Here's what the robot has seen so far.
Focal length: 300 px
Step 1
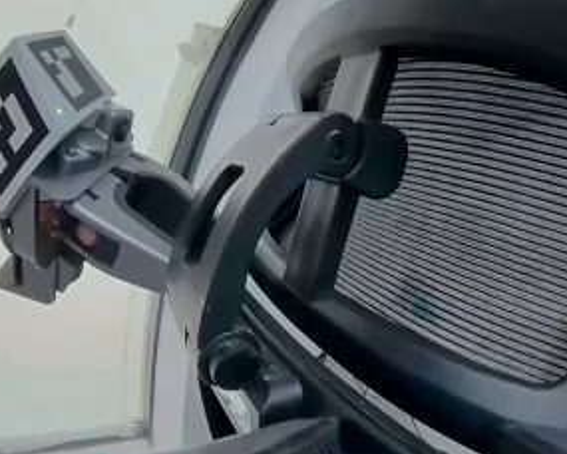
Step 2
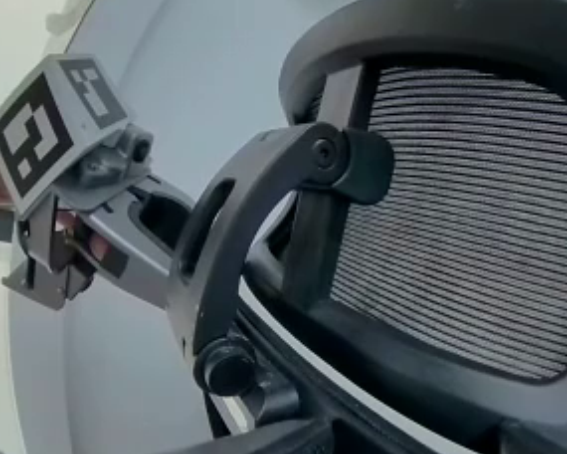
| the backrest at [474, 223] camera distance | 3.7 inches |
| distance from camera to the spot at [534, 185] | 3.3 inches |
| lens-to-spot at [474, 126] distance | 3.9 inches |
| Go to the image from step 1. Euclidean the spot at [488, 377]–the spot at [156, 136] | 41.1 inches |
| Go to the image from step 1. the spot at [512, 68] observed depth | 3.5 inches |
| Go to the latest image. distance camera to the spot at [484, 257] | 3.5 inches |
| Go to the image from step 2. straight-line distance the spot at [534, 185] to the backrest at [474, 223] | 1.1 inches |
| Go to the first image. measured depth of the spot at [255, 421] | 4.0 inches |
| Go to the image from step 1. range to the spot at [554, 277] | 2.9 inches |
